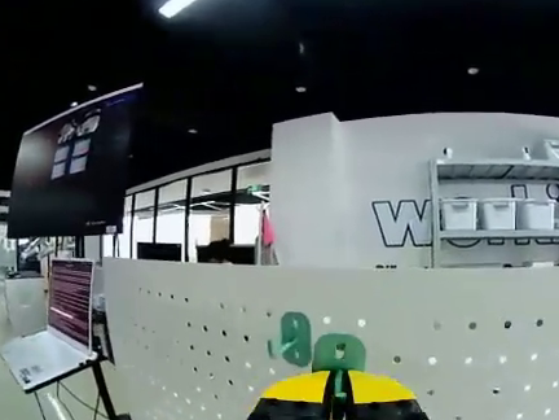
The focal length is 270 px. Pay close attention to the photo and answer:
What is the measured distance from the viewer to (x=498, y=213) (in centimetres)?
154.4

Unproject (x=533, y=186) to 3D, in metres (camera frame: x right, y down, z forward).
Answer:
(2.409, -0.335, 1.801)

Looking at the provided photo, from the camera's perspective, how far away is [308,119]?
9.616 feet

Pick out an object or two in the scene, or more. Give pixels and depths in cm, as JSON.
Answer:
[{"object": "pegboard", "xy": [527, 353], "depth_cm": 10.6}, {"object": "mounted hook", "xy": [289, 336], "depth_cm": 19.6}, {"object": "green hook", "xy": [337, 353], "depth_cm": 11.4}]

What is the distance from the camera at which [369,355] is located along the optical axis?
0.536ft

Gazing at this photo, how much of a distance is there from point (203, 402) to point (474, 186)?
8.860 ft

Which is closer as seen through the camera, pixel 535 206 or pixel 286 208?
pixel 535 206

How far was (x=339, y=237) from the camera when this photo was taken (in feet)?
8.544

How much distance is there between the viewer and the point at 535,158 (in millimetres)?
1640

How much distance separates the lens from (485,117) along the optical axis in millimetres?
2108

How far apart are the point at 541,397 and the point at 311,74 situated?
9.108 ft

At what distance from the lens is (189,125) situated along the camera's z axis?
341.9cm

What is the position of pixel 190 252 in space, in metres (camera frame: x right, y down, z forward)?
(-1.506, 0.660, 4.407)

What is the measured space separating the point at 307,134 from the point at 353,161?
58.8 cm

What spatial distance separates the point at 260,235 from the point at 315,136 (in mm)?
1176

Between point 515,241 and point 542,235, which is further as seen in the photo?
point 515,241

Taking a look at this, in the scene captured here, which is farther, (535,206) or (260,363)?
(535,206)

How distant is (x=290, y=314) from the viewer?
0.649ft
